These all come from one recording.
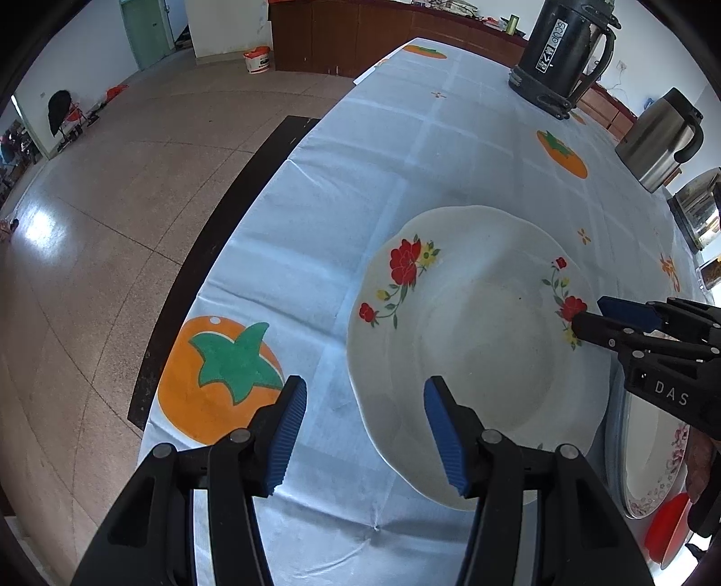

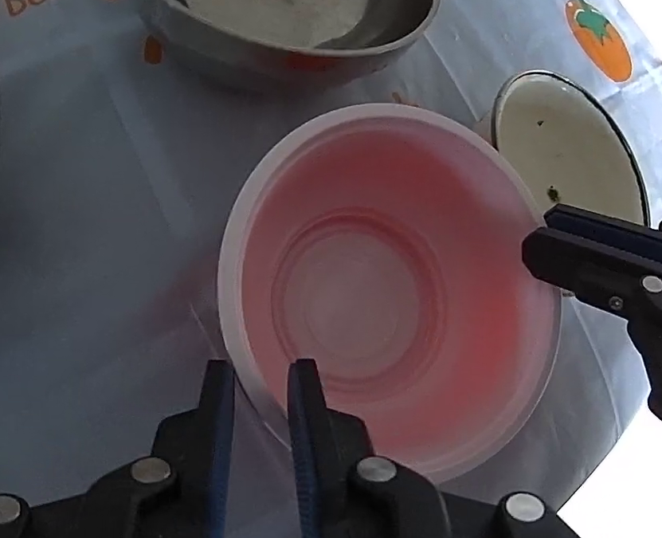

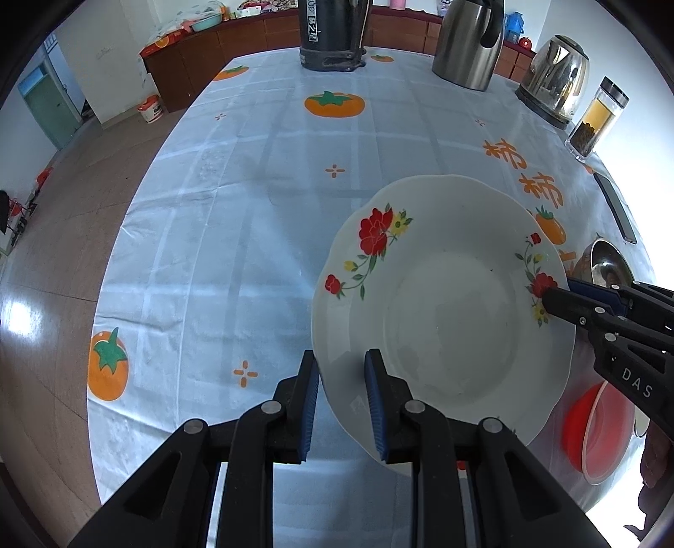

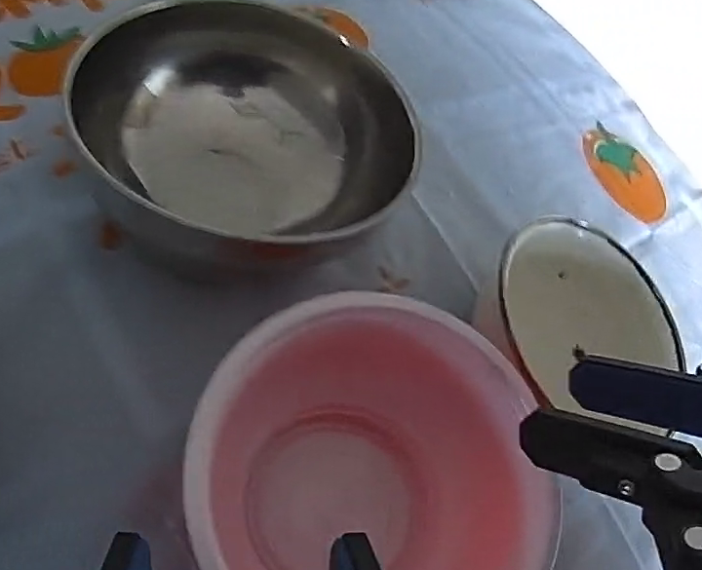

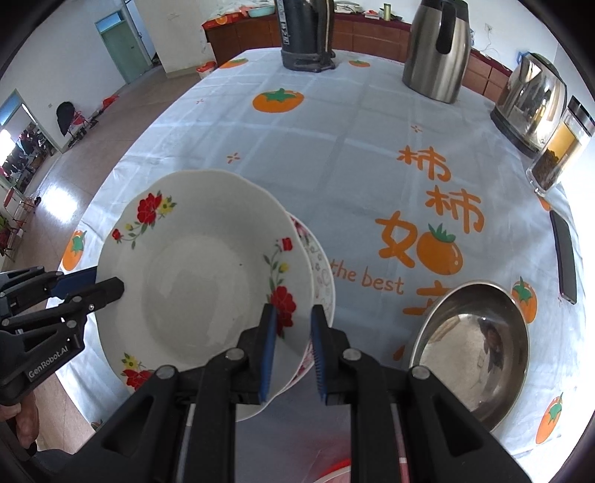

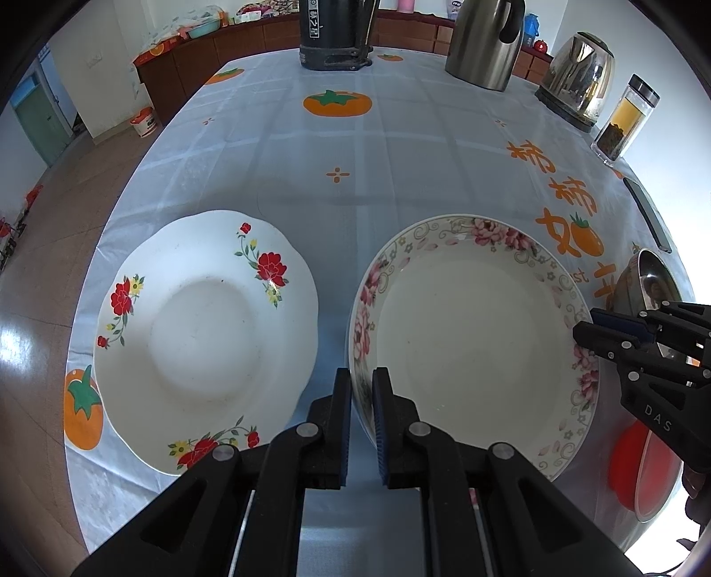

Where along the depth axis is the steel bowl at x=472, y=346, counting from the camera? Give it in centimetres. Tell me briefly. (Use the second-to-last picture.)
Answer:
Depth: 14.8 cm.
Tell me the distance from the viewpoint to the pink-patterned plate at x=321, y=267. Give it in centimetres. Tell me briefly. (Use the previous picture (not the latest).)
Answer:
Around 16.5 cm.
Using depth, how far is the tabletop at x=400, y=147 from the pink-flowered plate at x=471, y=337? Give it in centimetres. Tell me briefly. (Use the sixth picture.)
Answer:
About 20.9 cm apart.
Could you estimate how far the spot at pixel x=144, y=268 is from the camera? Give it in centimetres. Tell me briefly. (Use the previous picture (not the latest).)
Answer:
Close to 16.1 cm.
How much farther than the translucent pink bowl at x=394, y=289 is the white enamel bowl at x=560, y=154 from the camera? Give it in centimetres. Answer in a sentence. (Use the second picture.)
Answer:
The white enamel bowl at x=560, y=154 sits 4.7 cm further back.
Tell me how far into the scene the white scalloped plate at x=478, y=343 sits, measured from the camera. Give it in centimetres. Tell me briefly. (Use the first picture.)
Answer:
Maybe 15.9 cm.
